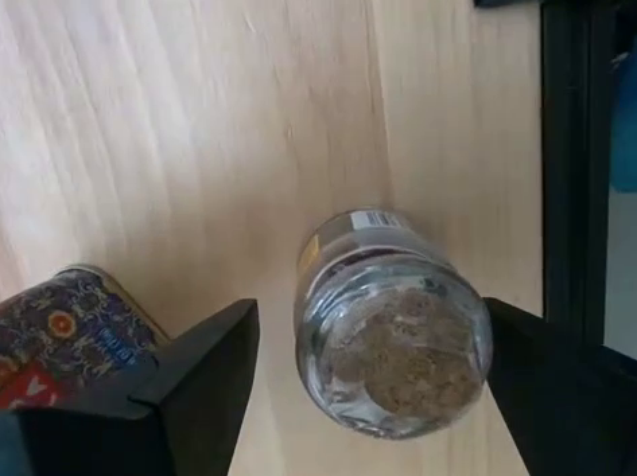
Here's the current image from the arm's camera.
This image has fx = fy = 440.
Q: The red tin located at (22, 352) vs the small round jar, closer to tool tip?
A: The small round jar
